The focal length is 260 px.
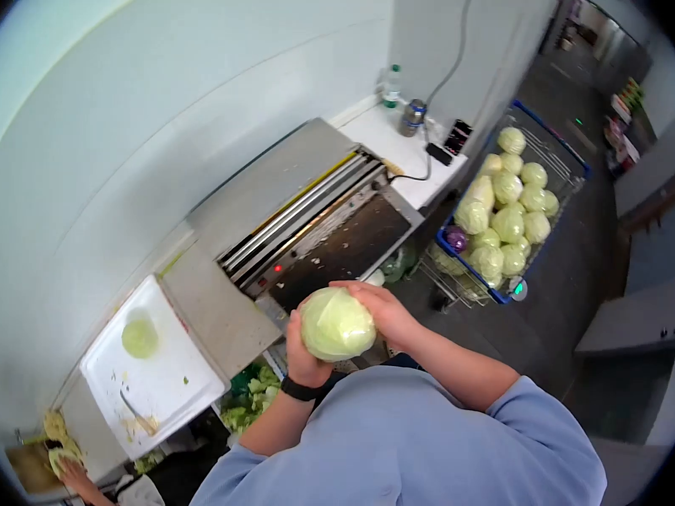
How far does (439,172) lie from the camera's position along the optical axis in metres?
0.848

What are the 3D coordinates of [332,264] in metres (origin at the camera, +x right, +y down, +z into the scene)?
(-0.012, 0.028, 0.632)

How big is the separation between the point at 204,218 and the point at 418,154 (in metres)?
0.765

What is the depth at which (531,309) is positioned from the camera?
6.943 feet

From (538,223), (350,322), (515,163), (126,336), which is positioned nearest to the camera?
(350,322)

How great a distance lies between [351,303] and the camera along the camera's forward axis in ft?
1.148

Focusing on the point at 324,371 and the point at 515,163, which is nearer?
the point at 324,371

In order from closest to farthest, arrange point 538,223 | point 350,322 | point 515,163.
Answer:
point 350,322 < point 538,223 < point 515,163

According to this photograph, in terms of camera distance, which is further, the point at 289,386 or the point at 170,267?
the point at 170,267

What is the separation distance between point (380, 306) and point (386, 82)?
86.6cm

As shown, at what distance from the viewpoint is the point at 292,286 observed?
62.0cm

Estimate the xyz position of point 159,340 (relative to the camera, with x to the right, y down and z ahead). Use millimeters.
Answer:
(-537, 272, 620)

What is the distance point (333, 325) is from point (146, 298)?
27.33 inches

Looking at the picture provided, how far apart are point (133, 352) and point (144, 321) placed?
118mm

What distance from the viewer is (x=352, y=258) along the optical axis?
641 mm

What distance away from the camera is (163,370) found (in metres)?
0.605

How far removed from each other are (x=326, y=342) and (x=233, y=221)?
1.733ft

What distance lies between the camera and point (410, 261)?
1.394m

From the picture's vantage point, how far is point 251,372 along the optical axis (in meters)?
1.109

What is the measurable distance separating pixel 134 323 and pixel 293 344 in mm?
627

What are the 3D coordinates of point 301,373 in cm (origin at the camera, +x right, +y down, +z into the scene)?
(-5.1, 17.5, 34.6)

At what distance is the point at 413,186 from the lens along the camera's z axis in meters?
0.844
